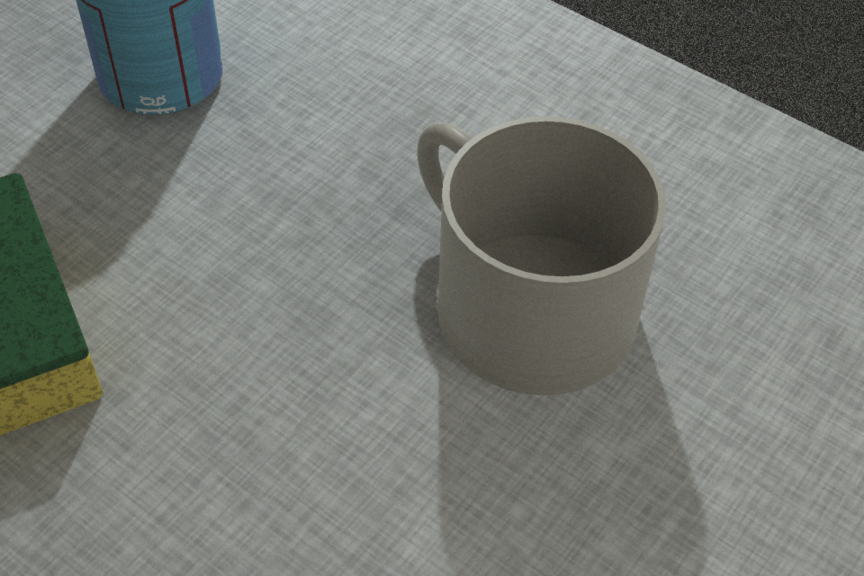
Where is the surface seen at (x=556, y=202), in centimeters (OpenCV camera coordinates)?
(5.7, -3.9, 57.2)

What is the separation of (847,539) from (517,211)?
20.2cm

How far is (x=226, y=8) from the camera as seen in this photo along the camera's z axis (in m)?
0.70

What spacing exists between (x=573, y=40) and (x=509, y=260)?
16.6 cm

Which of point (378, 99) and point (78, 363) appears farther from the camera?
point (378, 99)

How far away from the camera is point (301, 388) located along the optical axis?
54.0cm

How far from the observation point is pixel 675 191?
616 millimetres

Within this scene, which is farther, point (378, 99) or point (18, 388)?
point (378, 99)

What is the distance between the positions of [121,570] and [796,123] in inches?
15.77

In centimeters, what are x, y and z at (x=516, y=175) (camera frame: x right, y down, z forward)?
(3.8, -5.0, 55.7)

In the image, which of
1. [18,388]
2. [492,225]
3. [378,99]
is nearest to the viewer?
[18,388]

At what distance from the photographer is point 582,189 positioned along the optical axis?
559mm

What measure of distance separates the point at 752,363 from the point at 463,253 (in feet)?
0.49

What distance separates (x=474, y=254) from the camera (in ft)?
1.60

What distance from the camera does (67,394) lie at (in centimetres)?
52.1

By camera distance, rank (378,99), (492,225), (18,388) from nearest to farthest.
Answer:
(18,388), (492,225), (378,99)

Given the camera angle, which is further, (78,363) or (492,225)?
(492,225)

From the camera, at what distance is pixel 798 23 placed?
211.6cm

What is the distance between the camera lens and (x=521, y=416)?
21.01 inches

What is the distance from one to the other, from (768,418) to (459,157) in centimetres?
17.4

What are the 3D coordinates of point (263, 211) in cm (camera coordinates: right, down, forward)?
(-8.2, -3.7, 60.3)

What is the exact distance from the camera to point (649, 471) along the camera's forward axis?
0.52 meters

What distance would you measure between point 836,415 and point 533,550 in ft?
0.49
